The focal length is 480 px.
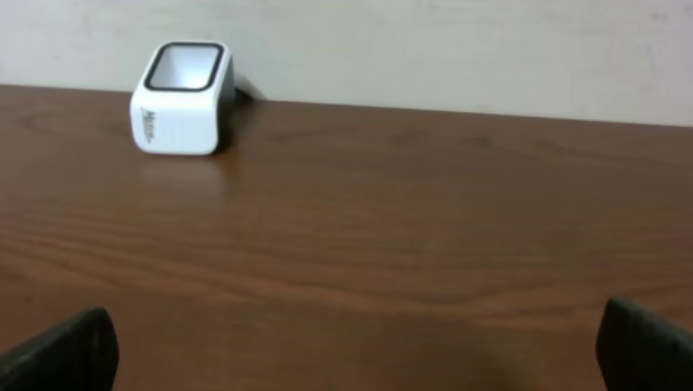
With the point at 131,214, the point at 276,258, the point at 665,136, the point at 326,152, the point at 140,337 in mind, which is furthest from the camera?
the point at 665,136

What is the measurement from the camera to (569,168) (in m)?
0.493

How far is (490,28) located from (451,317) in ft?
1.205

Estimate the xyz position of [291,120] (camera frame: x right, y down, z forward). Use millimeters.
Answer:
(-66, -91, 573)

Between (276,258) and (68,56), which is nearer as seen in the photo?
(276,258)

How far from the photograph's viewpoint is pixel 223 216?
0.413 m

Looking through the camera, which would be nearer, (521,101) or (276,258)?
(276,258)

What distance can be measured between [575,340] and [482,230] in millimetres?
118

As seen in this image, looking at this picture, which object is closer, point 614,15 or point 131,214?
point 131,214

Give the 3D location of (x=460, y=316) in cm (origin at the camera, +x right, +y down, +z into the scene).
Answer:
(7.7, 8.1, 32.5)

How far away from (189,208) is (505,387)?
0.286 meters

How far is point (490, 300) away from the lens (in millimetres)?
337

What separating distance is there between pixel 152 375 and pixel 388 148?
0.326 meters

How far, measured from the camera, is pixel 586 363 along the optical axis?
295mm

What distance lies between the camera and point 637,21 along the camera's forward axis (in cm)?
52.9

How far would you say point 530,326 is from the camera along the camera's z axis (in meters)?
0.319

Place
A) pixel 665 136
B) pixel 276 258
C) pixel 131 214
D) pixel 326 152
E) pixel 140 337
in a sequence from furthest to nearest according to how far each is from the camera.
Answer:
pixel 665 136, pixel 326 152, pixel 131 214, pixel 276 258, pixel 140 337

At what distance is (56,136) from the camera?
0.522m

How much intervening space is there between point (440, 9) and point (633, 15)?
0.712 feet

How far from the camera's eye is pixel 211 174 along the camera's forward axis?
46.9 centimetres

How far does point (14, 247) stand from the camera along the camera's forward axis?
1.218 ft

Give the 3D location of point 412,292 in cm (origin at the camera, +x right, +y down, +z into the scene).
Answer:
(4.7, 6.9, 34.2)

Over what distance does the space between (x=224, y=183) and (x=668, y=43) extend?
0.522 m
